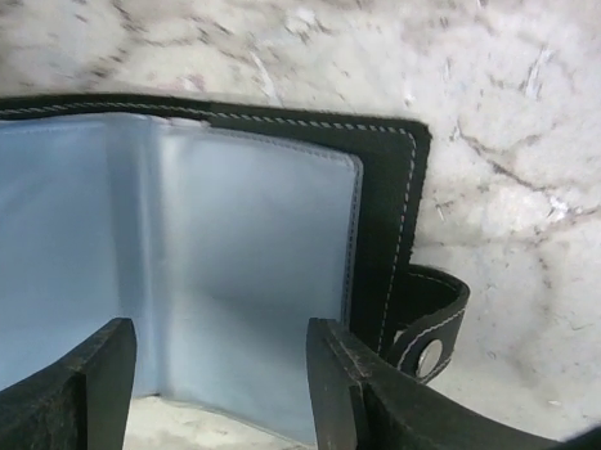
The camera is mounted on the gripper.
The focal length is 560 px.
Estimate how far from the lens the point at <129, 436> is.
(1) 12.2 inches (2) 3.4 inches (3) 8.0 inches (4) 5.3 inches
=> (3)
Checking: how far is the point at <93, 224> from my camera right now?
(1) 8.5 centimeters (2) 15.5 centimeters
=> (2)
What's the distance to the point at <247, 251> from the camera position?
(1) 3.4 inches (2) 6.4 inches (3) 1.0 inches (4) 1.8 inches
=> (2)
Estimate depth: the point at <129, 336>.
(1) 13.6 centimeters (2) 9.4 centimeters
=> (1)
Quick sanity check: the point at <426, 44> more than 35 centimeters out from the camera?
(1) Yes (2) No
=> (2)
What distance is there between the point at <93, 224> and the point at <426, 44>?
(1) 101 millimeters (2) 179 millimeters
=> (1)
